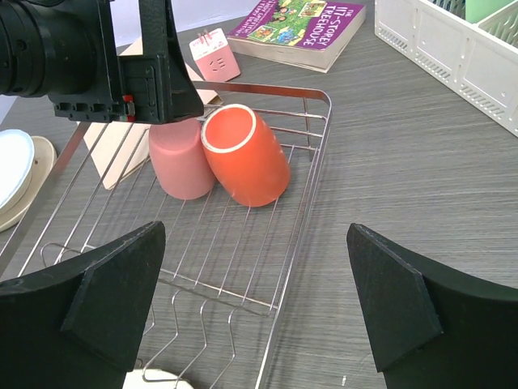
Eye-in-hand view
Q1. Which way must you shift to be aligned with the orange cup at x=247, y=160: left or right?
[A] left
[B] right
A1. A

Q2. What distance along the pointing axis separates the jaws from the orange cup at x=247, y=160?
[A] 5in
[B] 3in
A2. A

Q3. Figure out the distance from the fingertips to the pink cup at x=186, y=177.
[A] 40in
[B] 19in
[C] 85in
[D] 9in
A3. D

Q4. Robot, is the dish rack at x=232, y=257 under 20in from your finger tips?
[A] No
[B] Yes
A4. B

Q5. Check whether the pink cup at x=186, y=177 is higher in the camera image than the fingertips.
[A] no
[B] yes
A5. B

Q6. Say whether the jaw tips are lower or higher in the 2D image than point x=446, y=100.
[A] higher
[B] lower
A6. B

